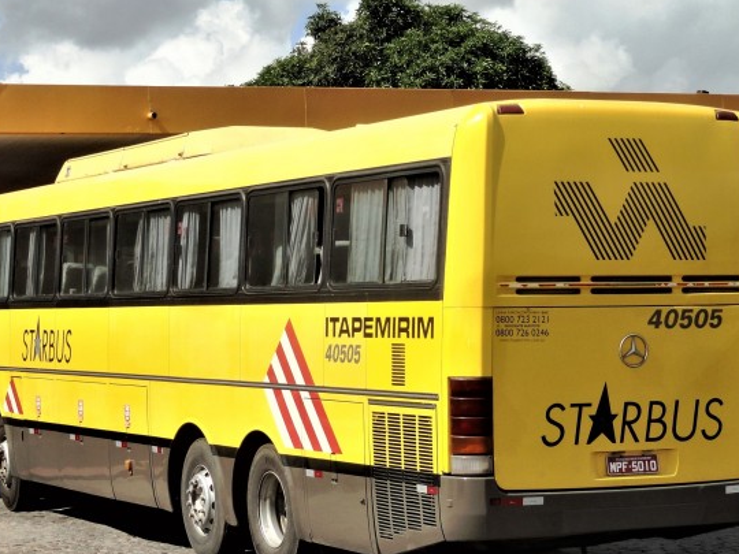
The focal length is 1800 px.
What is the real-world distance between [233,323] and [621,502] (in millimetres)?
3943

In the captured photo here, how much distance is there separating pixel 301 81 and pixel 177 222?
43.2 m

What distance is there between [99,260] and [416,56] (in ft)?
128

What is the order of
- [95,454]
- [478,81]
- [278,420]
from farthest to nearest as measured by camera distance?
[478,81] > [95,454] > [278,420]

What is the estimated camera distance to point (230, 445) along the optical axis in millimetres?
14176

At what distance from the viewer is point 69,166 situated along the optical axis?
19.5 metres

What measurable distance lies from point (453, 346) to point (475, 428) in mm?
534

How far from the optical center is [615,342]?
11734mm

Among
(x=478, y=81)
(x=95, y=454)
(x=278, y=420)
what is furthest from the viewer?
(x=478, y=81)

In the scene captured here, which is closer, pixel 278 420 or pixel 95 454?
pixel 278 420

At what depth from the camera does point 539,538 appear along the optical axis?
37.4 ft

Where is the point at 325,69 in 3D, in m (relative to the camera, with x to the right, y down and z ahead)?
(-1.42, -6.64, 57.49)

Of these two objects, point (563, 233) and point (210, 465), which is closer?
point (563, 233)

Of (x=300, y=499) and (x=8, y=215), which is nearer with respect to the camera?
(x=300, y=499)

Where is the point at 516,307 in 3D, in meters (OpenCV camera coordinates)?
(0.93, 0.19, 11.41)

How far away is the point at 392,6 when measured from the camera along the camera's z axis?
59313 millimetres

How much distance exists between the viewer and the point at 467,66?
54.9 m

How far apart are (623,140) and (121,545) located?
631 centimetres

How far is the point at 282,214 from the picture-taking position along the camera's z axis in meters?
13.7

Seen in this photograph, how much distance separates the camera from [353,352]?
1242cm

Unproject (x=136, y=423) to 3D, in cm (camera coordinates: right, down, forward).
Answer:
(-208, 131, 1601)

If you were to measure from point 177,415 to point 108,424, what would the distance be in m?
1.67

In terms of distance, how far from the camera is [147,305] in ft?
52.0
